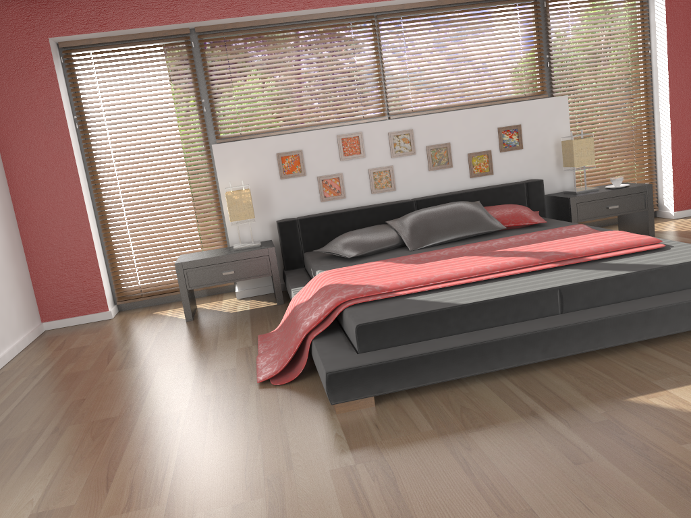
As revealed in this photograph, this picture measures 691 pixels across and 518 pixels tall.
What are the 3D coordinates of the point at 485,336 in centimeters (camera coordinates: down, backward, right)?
(32, -250, 58)

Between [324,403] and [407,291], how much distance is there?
68 centimetres

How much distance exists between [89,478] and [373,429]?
3.43 feet

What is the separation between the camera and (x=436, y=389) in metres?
2.50

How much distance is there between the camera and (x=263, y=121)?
4.80m

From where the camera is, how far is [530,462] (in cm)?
186

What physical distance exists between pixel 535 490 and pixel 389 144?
339cm

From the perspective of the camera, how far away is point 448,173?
190 inches

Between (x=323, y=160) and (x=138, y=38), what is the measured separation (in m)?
1.67

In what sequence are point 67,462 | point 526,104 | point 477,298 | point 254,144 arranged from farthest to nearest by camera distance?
point 526,104 > point 254,144 > point 477,298 > point 67,462

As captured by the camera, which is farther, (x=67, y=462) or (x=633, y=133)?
(x=633, y=133)

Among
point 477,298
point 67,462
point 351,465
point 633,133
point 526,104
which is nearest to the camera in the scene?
point 351,465

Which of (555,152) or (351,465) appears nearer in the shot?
(351,465)

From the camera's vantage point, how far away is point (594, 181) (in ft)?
17.6

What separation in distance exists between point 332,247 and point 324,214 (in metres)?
0.52

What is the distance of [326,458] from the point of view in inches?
81.5

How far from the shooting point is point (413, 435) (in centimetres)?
214

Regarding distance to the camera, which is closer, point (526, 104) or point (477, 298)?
point (477, 298)

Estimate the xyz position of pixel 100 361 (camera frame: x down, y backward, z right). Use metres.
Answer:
(0.61, -3.57, -1.46)

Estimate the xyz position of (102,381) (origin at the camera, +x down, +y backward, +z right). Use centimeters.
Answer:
(66, -321, -130)

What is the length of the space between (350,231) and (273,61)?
1492 millimetres

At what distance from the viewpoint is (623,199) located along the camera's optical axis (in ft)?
15.3

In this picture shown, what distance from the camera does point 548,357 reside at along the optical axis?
2.50 m
